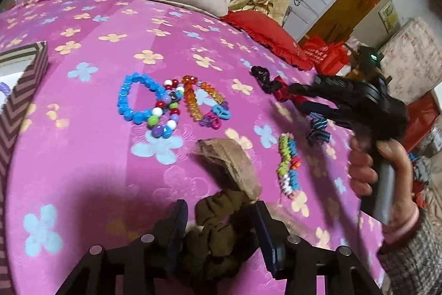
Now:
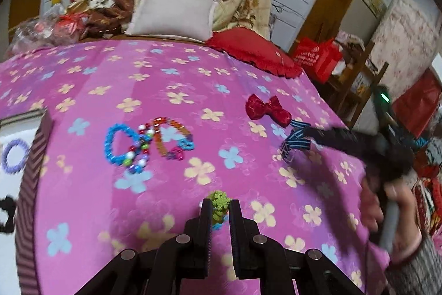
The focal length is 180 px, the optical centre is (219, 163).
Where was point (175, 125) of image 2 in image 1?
[206, 89]
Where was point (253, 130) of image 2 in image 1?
[280, 112]
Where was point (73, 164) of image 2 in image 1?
[72, 116]
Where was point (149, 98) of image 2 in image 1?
[172, 55]
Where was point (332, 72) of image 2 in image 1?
[336, 73]
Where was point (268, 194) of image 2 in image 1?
[301, 182]
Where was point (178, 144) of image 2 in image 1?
[212, 110]
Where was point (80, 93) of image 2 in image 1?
[87, 38]
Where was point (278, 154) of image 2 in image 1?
[304, 141]
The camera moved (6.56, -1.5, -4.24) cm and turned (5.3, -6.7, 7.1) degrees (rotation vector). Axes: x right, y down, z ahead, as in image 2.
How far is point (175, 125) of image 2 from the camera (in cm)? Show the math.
Same point in image 1: (206, 89)
Lens distortion: small
Corrected for the turn = (206, 89) rotated by (-5.3, 6.7, -7.1) degrees = (219, 109)
Shift in x = 219 - 175 = 44 px
Pixels from centre = 219 - 219 = 0 px
Depth = (focal length * move right - pixels from centre * move ahead) / shift = (180 * 6.56 - 0 * (-4.24)) / 44 = (1180.8 - 0) / 44 = 1180.8 / 44 = 26.8 cm
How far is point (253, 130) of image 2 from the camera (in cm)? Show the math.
Same point in image 1: (280, 112)
Lens distortion: too large to triangulate
Depth ≈ 32.0 cm
